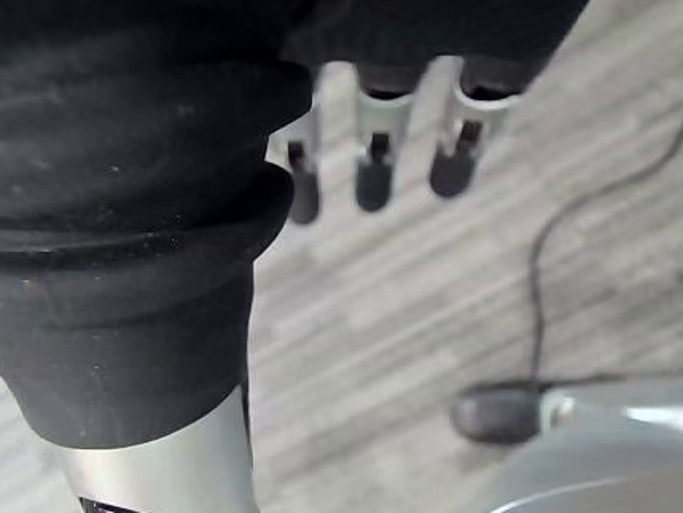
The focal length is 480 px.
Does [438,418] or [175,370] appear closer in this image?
[175,370]

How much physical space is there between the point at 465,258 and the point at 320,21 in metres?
0.517

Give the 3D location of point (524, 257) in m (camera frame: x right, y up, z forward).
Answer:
(0.204, -0.001, 0.540)

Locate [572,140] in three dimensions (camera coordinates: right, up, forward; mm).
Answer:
(258, 129, 545)

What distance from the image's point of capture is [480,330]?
54.2cm

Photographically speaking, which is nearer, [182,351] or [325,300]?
[182,351]

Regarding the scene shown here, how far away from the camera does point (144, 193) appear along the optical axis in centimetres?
4.9

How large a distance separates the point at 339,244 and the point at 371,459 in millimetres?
260

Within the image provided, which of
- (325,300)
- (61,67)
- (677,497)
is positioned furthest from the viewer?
(325,300)

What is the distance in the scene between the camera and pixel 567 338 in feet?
1.683

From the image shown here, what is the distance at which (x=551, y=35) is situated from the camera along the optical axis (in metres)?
0.101

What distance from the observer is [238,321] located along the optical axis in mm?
74

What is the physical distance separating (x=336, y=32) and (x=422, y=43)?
22 millimetres

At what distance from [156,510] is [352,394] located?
51.5 cm

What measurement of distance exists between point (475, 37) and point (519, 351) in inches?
19.14

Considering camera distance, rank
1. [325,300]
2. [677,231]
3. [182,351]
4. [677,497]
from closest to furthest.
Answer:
[182,351] → [677,497] → [677,231] → [325,300]

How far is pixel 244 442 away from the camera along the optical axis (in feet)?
0.281

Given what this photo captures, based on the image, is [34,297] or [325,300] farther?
[325,300]

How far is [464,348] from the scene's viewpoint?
0.544m

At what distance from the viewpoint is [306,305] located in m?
0.615

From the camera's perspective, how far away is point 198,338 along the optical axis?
66 millimetres

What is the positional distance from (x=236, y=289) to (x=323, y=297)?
1.778 feet

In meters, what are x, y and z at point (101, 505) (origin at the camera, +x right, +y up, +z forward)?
(-0.038, -0.039, 0.075)
